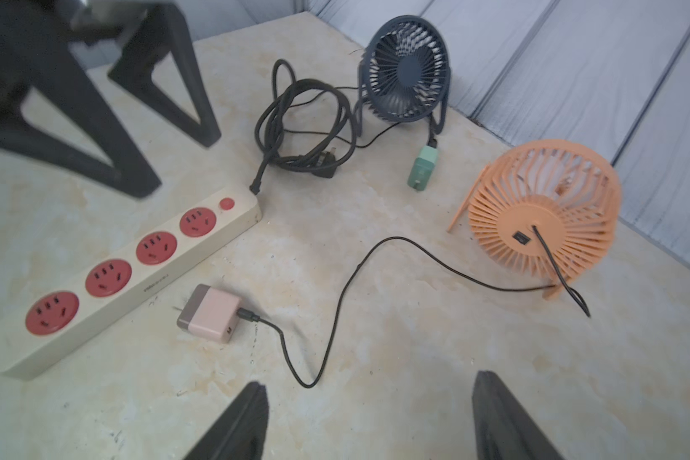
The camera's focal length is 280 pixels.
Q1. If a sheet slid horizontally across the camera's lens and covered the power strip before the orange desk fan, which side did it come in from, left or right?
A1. left

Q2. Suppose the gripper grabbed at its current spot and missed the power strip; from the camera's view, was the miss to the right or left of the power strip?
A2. right

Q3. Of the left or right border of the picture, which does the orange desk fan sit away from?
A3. left

